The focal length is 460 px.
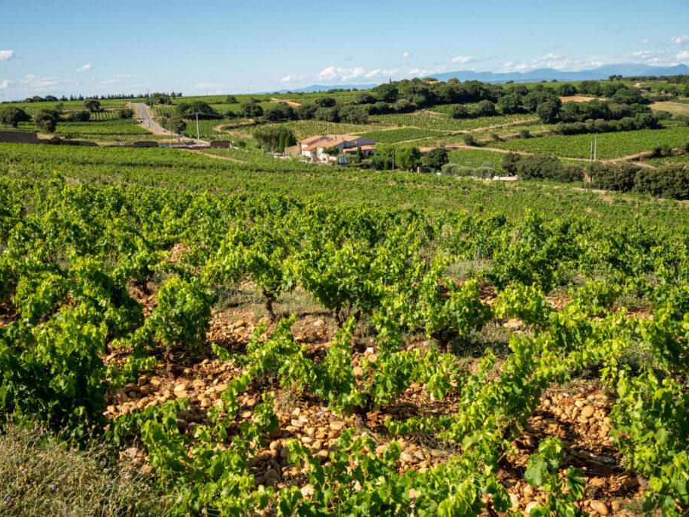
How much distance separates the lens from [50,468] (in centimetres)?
428

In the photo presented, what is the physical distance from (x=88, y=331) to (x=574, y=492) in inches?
242

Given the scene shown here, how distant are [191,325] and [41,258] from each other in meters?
5.77

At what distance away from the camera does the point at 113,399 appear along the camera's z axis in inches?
281

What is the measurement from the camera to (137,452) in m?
5.82

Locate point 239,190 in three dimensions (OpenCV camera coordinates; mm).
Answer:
(-7456, -4837, 33107)

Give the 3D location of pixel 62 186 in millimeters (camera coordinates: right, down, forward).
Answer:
(-16223, -4166, 26696)

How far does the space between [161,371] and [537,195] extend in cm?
4081

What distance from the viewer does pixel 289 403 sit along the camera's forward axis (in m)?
7.07

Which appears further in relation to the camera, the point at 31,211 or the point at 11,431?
the point at 31,211

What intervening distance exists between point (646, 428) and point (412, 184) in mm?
44607

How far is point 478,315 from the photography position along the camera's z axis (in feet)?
26.9

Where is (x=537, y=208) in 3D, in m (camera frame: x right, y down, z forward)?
(14.20, -3.70, 34.16)

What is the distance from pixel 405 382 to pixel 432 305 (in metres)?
2.07

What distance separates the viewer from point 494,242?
14.2 metres

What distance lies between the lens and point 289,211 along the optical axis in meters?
21.2

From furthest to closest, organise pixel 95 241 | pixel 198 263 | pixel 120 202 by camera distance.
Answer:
pixel 120 202
pixel 95 241
pixel 198 263

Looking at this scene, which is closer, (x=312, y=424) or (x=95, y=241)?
(x=312, y=424)

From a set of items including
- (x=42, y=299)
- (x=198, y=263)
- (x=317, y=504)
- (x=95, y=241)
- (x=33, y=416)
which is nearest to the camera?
(x=317, y=504)

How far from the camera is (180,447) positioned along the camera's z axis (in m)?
4.89

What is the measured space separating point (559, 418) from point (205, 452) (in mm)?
4982

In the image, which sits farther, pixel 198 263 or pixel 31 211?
pixel 31 211

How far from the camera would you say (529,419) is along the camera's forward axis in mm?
6831
